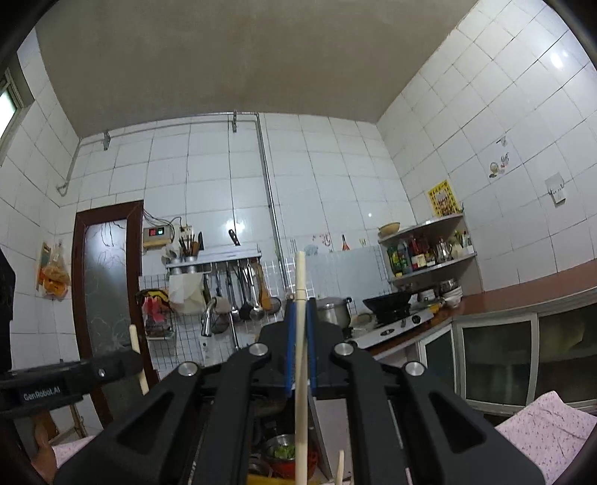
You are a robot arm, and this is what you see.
### How far away does the spot at 438,367 sit from the point where this was shot?
a) 0.15 meters
b) 0.52 meters
c) 0.95 meters
d) 0.28 meters
c) 0.95 meters

### The spot at 261,282 to the spot at 438,367, how far?
a) 0.71 meters
b) 1.14 meters
c) 1.84 meters
b) 1.14 meters

### depth from camera for the spot at 474,160
a) 1.25 meters
b) 11.94 meters
c) 5.63 meters
d) 2.65 meters
a) 1.25 meters

### Tell me if the spot at 236,65 is beyond 0.6 meters from the camera.
a) No
b) Yes
b) Yes

